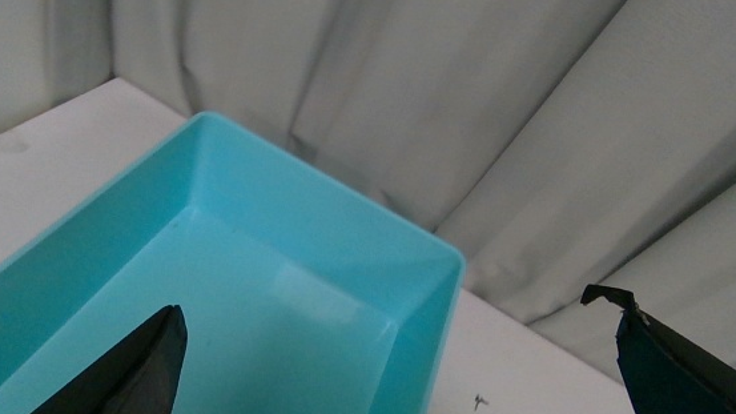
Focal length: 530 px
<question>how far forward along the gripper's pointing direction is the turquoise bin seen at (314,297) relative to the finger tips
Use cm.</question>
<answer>26.8 cm more.</answer>
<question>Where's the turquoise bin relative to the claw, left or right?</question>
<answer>Left, as far as I can tell.</answer>
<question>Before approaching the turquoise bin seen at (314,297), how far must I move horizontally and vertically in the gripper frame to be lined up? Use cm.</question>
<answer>It's 3.2 cm to the left and 22.6 cm down.</answer>
